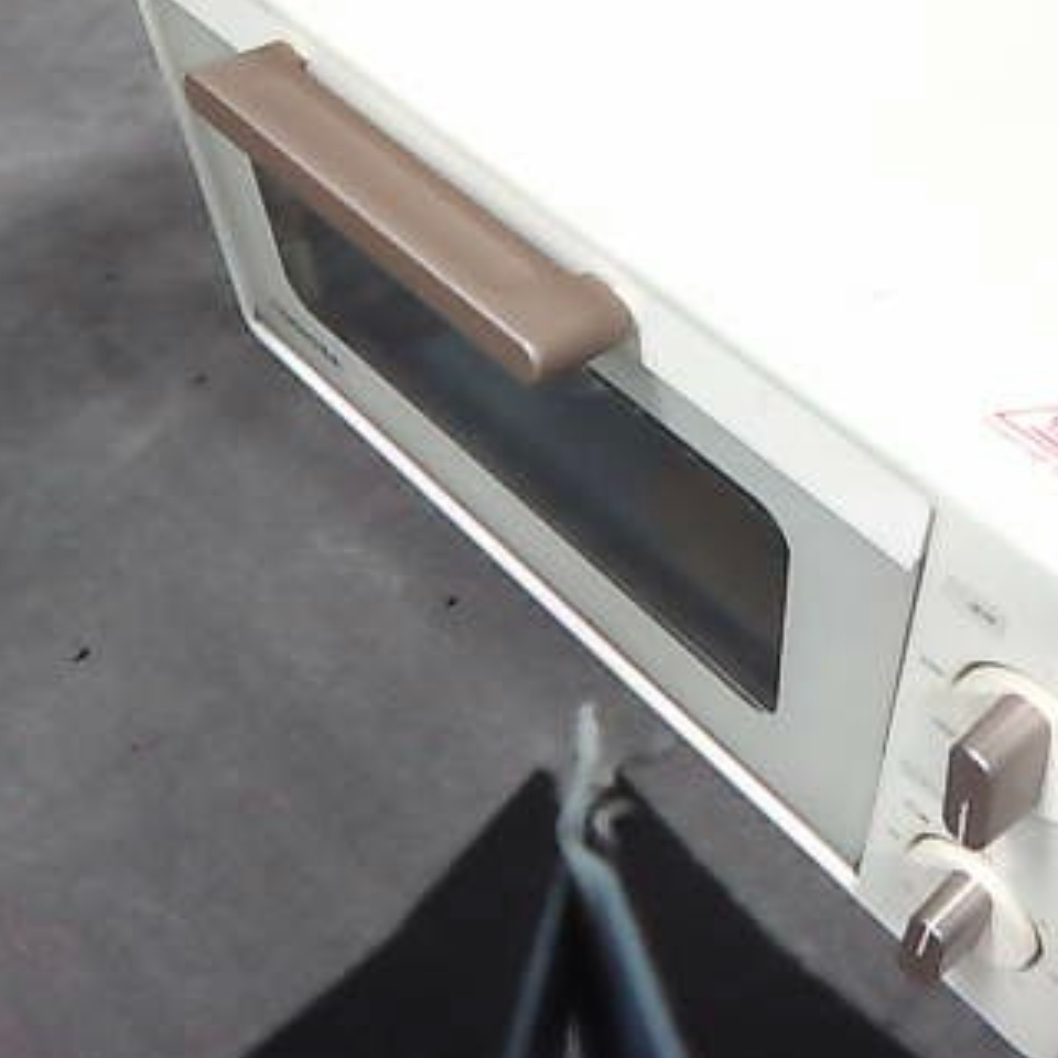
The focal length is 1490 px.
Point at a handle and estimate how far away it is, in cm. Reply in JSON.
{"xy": [408, 209], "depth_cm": 33.7}
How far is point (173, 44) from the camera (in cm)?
44.3
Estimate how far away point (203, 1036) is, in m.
0.413
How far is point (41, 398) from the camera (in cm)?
56.7
